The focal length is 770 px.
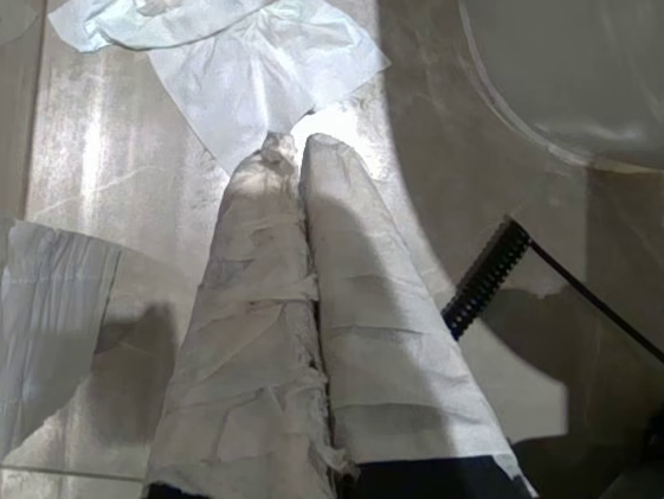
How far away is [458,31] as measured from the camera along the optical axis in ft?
2.10

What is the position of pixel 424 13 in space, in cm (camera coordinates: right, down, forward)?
(7.3, -19.3, 63.6)

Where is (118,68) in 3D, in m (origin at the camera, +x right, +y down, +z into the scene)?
(-0.175, -0.148, 0.607)

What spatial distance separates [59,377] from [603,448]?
0.45 meters

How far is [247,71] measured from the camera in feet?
2.02

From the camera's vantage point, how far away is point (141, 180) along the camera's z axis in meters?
0.61

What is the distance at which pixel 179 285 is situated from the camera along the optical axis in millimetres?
619

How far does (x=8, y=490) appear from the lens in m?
0.59

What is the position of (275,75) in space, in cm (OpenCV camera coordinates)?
(-4.7, -14.1, 61.9)

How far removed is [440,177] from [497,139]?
5.6 centimetres

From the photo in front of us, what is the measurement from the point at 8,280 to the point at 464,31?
0.47m

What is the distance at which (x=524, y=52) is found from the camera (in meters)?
0.58

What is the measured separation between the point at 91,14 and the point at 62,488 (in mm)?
383

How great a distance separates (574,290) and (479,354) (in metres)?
0.09

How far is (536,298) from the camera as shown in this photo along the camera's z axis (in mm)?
646

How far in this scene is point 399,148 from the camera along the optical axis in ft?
2.08

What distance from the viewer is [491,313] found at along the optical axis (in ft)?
2.10

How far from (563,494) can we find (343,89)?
1.203ft
